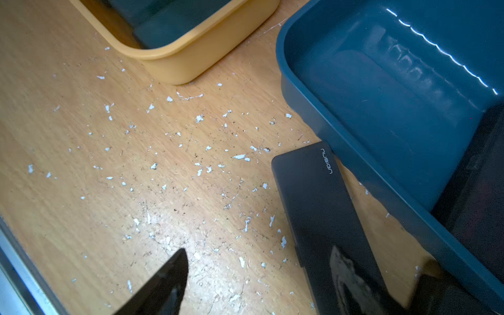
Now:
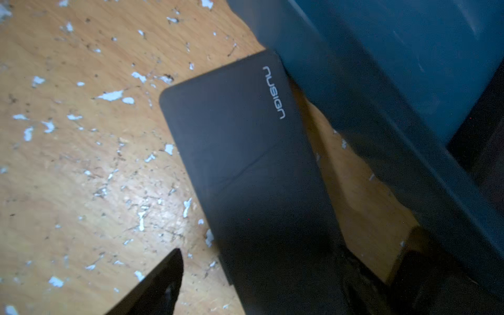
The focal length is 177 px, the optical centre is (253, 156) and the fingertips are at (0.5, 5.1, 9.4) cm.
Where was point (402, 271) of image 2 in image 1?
[419, 289]
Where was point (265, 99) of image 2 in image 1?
[322, 163]
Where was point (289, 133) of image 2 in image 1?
[335, 181]
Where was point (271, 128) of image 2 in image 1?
[325, 178]
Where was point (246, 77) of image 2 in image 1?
[313, 153]
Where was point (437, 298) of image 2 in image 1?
[440, 304]
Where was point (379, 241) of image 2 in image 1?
[398, 262]
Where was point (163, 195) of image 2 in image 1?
[259, 211]
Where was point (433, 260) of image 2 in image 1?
[440, 279]
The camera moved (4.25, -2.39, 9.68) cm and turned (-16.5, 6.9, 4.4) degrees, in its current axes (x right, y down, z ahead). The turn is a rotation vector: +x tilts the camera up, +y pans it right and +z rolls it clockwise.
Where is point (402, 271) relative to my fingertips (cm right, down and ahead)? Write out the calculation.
In image 1: (419, 289)
Lens distortion: small
Corrected for the turn = (419, 289) rotated by (16.5, -6.9, -4.4) degrees = (371, 205)
Disparity in y = 205 - 271 = -66 px
Pixels from centre = 205 - 156 = 49 px
Depth = (focal length * move down - pixels from centre * move ahead) / disparity = (177 * (-2.39) - 49 * 9.68) / (-66) = (-423.03 - 474.32) / (-66) = -897.35 / (-66) = 13.6 cm
Right of the camera ~ 11.4 cm
Down from the camera ~ 8.3 cm
Offset = (right, down, depth) - fingertips = (11.4, 8.3, 13.6) - (0.5, 5.1, 9.4) = (10.9, 3.2, 4.2) cm
Between the fingers? no
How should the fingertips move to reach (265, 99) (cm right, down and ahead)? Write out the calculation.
In image 1: (322, 163)
Lens distortion: small
Corrected for the turn = (322, 163) rotated by (16.5, -6.9, -4.4) degrees = (299, 107)
Disparity in x = 299 - 265 = 34 px
Pixels from centre = 299 - 253 = 46 px
Depth = (focal length * move right - pixels from centre * move ahead) / disparity = (177 * 4.25 - 46 * 9.68) / 34 = (752.25 - 445.28) / 34 = 306.97 / 34 = 9.0 cm
Right of the camera ~ 0.6 cm
Down from the camera ~ -2.7 cm
Offset = (right, down, depth) - fingertips = (0.6, -2.7, 9.0) - (0.5, 5.1, 9.4) = (0.1, -7.8, -0.4) cm
Between the fingers? no
